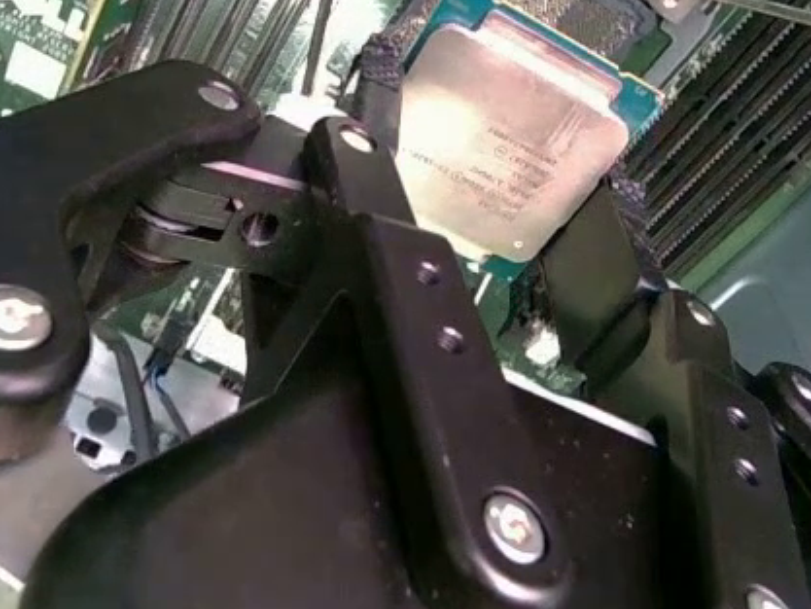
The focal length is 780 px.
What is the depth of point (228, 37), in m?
0.184
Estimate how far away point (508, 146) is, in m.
0.146
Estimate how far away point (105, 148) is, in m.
0.084
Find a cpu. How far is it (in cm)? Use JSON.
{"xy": [520, 133], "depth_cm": 14.5}
